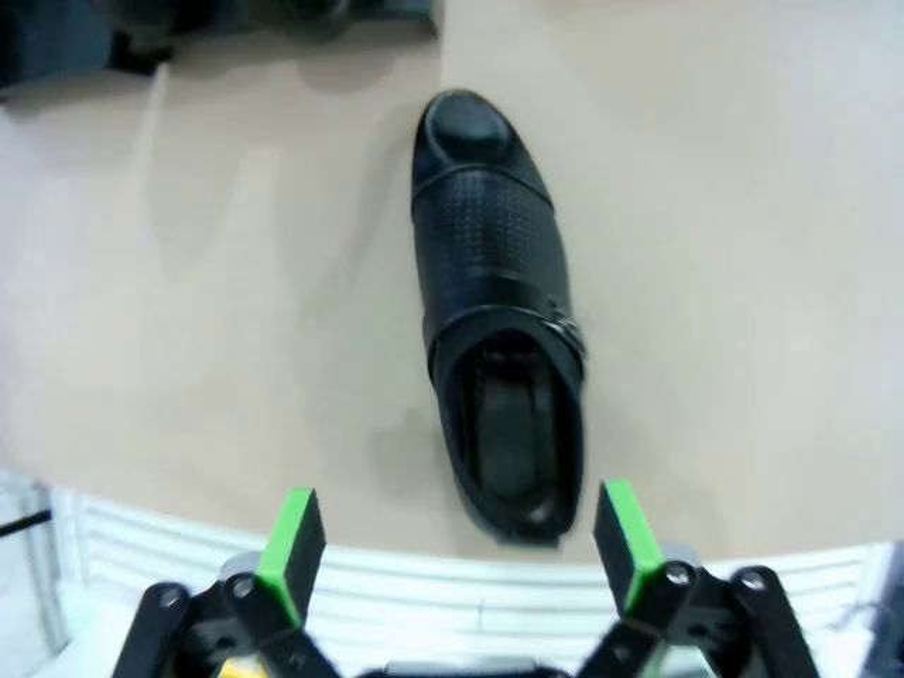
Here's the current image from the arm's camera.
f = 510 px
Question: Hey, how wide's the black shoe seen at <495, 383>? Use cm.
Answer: 7.7 centimetres

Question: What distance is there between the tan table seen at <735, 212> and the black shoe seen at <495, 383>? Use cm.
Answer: 22.3 centimetres

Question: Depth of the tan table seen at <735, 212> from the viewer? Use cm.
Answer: 31.3 centimetres

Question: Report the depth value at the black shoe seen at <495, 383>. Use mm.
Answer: 241 millimetres

